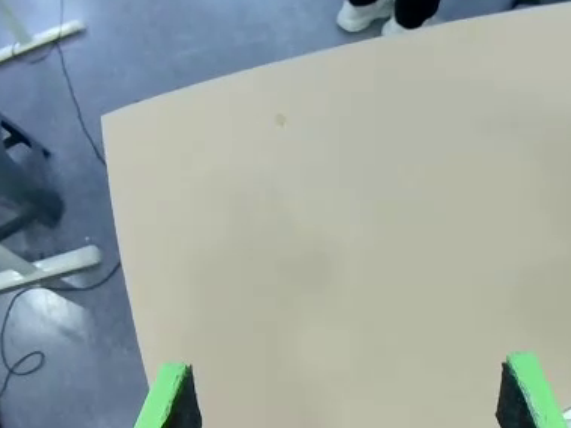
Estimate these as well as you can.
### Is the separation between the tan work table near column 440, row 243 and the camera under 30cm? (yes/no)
No

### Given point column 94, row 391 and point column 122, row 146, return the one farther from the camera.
point column 94, row 391

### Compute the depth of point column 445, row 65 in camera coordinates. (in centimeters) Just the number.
79.1

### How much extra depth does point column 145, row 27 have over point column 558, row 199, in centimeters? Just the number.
133.6

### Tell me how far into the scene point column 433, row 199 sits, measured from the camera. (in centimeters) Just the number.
70.8

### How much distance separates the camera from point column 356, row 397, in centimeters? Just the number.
62.0

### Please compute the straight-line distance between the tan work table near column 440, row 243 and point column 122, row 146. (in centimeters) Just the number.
47.0

